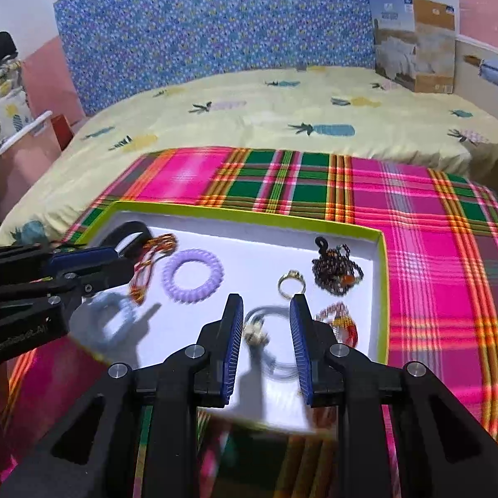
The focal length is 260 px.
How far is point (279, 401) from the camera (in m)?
0.136
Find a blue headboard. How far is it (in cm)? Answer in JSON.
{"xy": [154, 38], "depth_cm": 90.0}
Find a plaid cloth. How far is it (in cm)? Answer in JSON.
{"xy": [465, 303], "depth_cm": 16.1}
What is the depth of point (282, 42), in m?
1.034
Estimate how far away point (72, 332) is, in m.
0.171
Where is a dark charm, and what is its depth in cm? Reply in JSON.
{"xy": [336, 273], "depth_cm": 18.4}
